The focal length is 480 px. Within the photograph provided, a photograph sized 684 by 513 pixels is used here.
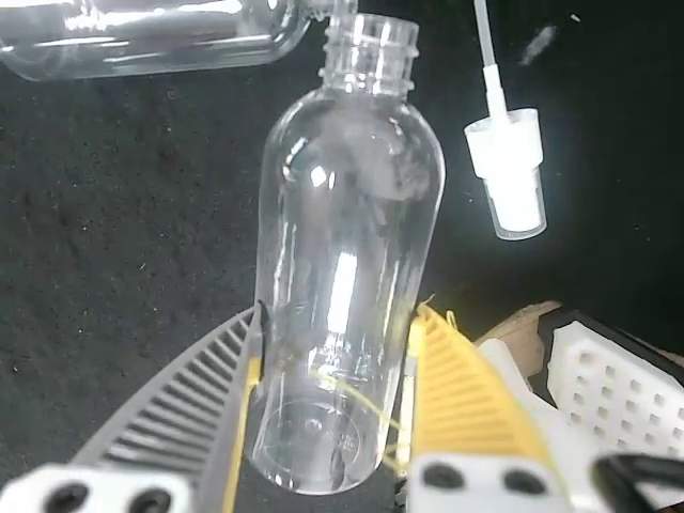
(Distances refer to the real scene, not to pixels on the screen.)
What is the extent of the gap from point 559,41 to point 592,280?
3.59 inches

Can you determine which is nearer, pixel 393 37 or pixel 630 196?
pixel 393 37

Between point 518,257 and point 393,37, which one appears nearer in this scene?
point 393,37

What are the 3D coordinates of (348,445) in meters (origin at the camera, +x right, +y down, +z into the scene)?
(0.005, 0.051, 0.127)

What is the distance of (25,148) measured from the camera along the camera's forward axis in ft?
0.73

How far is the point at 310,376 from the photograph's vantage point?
4.83 inches

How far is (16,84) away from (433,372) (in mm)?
214

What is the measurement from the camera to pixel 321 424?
0.12 m

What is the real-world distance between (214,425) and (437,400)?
45mm

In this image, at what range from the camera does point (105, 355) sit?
24.6 centimetres

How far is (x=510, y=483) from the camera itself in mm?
76

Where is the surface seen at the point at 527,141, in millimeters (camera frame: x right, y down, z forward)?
(67, -37, 167)

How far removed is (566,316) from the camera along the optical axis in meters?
0.19

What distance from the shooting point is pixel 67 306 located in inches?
9.54

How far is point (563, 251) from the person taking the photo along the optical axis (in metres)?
0.19

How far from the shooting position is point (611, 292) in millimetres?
193

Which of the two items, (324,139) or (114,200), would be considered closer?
(324,139)

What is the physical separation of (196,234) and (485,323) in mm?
132

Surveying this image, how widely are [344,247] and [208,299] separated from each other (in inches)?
5.14

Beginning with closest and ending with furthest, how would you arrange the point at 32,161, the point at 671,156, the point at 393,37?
the point at 393,37 < the point at 671,156 < the point at 32,161

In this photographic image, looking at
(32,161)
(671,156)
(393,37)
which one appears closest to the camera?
(393,37)

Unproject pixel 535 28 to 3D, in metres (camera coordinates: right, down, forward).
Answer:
(0.072, -0.078, 0.171)
